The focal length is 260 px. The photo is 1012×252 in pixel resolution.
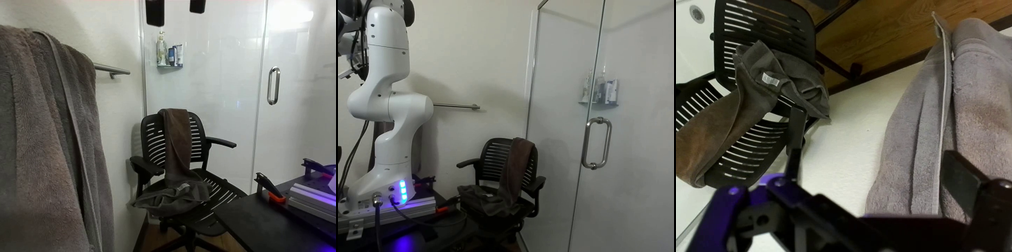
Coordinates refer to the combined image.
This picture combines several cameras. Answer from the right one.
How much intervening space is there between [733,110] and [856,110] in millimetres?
507

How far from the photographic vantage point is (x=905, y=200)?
1.279 ft

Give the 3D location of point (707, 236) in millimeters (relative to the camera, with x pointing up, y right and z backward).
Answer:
(-36, -44, -80)

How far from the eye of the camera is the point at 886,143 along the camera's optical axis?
542 mm

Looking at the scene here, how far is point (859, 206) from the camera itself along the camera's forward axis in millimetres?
628

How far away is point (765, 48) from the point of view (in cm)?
95.0

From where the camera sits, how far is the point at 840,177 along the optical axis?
76.2 centimetres

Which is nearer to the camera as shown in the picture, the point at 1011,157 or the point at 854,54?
the point at 1011,157

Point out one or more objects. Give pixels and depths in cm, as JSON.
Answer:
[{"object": "grey cloth", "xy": [793, 74], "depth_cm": 94.3}]

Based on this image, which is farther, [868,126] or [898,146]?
[868,126]

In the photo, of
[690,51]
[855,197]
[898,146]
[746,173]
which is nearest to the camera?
[898,146]

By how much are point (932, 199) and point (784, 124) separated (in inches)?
29.16

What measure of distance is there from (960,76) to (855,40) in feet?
3.055

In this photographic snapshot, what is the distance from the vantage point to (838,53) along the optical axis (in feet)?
4.799

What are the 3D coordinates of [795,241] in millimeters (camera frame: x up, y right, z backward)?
(-45, -19, -98)

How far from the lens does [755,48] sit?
3.157ft

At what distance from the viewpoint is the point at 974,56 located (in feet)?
1.928

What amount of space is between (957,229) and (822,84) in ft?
2.855
